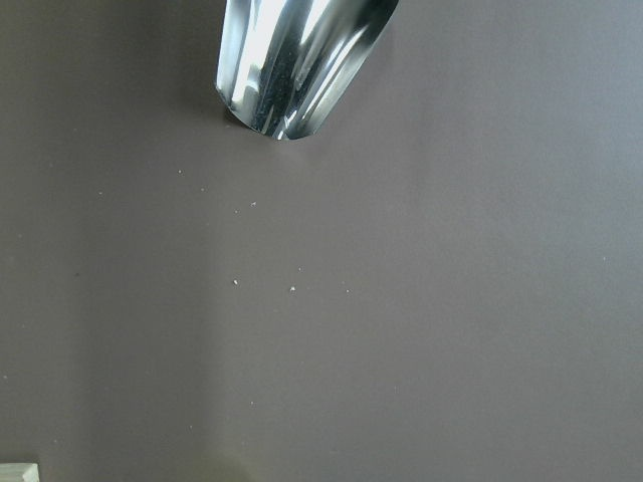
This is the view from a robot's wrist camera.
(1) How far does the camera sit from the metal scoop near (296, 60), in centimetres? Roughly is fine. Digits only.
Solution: 29
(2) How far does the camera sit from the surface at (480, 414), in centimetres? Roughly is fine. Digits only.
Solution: 34
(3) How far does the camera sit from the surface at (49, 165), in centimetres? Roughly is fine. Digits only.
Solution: 30
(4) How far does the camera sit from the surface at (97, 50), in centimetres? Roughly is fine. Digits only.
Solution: 30
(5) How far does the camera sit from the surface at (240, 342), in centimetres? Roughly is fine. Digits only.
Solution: 32
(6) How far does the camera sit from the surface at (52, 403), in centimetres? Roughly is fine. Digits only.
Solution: 32
